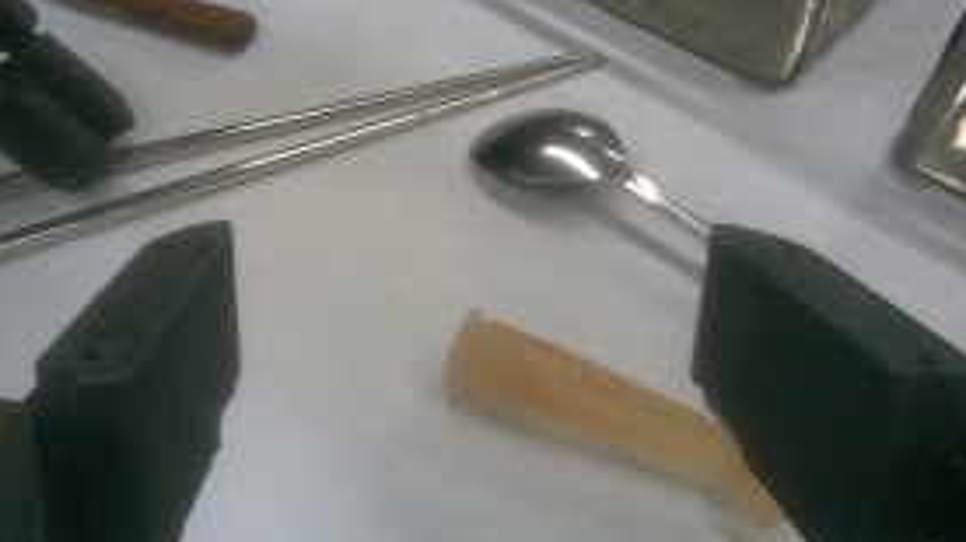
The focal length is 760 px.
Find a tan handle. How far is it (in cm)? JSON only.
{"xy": [530, 382], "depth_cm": 17.7}
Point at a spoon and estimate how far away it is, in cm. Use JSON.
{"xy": [551, 148], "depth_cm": 23.1}
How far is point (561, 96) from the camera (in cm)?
25.7
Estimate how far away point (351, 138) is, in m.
0.25
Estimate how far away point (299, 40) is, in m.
0.29
